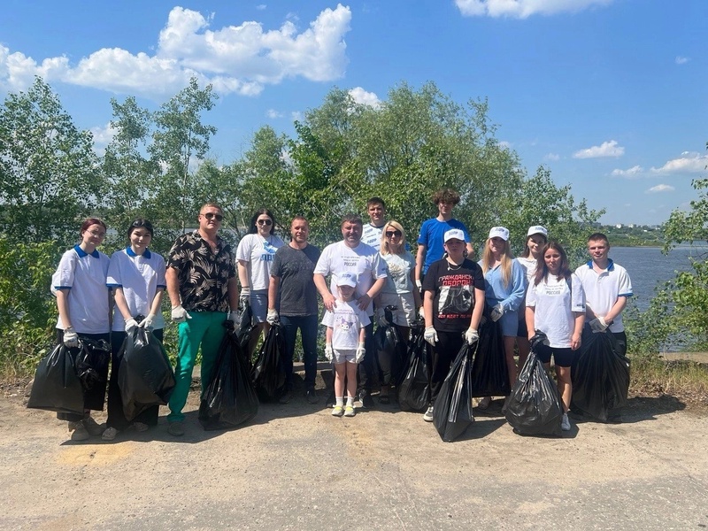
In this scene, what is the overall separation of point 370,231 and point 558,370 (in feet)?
7.05

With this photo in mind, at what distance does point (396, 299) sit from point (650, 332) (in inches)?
170

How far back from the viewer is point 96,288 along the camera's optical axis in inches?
158

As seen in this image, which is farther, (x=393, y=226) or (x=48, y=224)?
(x=48, y=224)

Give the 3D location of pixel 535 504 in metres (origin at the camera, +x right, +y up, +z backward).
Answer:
(1.06, -1.40, -3.07)

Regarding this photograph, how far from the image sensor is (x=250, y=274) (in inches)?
198

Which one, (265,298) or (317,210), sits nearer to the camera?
(265,298)

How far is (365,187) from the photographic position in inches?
365

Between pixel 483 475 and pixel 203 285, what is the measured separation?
101 inches

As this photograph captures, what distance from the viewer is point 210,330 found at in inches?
172

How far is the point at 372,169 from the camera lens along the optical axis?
1705cm

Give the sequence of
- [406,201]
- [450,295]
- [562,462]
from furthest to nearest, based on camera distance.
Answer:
[406,201], [450,295], [562,462]

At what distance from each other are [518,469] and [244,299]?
2.77 m

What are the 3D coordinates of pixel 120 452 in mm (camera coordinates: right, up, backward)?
(-1674, -1344, -3768)

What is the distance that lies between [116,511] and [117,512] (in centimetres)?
2

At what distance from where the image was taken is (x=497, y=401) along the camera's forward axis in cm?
493

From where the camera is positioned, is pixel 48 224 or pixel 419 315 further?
pixel 48 224

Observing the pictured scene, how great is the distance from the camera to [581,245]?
29.9 feet

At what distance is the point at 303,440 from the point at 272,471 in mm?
549

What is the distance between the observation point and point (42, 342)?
5840 millimetres

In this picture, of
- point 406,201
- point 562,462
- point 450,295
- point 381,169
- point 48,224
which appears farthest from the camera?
point 381,169

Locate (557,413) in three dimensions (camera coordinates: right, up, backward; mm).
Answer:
(1574, -1148, -4066)

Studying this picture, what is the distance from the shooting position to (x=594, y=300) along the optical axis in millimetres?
4559
